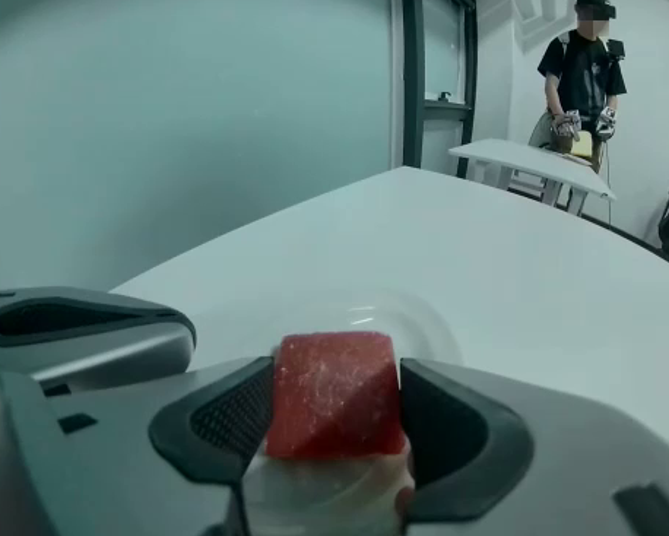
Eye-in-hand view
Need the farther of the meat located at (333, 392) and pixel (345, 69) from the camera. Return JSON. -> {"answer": "pixel (345, 69)"}
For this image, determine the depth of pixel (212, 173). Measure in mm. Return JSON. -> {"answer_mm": 534}
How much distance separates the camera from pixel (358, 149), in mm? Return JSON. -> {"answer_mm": 863}
